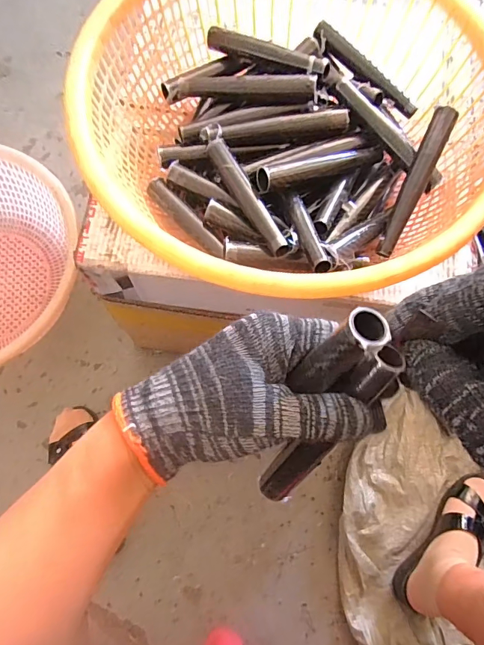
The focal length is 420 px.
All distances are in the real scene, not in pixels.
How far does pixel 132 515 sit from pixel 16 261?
729 mm

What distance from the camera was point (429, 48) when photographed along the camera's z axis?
0.476 m

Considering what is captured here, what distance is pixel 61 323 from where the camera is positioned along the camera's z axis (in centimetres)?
76.5

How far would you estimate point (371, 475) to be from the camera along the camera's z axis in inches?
26.09

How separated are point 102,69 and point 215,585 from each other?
69.5 centimetres

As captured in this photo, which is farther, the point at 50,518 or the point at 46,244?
the point at 46,244

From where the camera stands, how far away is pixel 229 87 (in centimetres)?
47.3

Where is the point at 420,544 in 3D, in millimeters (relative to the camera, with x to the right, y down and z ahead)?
(288, 358, 629)

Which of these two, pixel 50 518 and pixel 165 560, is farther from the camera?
pixel 165 560

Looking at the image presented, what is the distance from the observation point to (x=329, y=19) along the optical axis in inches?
20.29

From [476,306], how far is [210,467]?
1.907 feet

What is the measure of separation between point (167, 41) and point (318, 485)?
2.090ft

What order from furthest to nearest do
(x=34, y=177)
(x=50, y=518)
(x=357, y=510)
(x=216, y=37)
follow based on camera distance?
1. (x=34, y=177)
2. (x=357, y=510)
3. (x=216, y=37)
4. (x=50, y=518)

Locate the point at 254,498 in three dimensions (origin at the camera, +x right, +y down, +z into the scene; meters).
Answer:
(0.021, 0.292, 0.661)

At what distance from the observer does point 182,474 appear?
2.219 ft

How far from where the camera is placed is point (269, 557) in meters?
0.634

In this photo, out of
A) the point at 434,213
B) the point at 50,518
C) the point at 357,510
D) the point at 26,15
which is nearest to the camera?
the point at 50,518

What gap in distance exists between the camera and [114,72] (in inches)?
17.56

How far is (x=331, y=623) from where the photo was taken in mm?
594

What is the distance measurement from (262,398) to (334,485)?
540mm

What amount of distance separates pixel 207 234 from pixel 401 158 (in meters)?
0.221

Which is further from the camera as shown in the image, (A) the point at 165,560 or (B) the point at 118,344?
(B) the point at 118,344

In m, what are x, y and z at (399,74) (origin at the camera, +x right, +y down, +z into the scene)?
(0.184, -0.285, 0.511)
